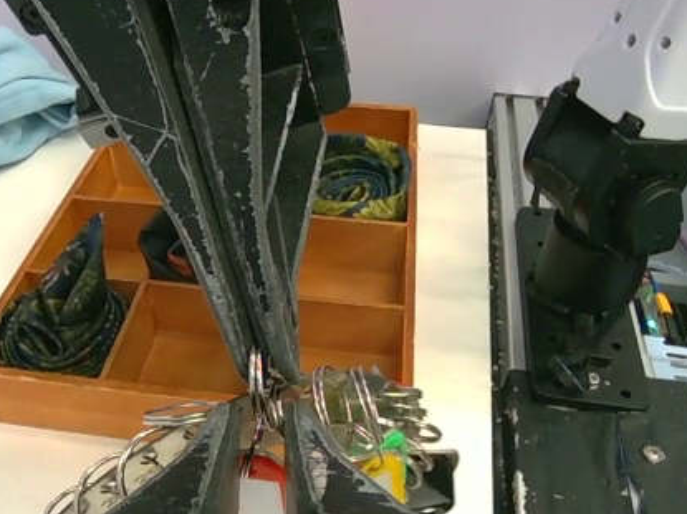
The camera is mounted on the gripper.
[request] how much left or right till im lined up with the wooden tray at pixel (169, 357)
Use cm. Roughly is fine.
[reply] 6 left
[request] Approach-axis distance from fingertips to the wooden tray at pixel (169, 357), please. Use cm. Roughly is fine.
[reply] 18
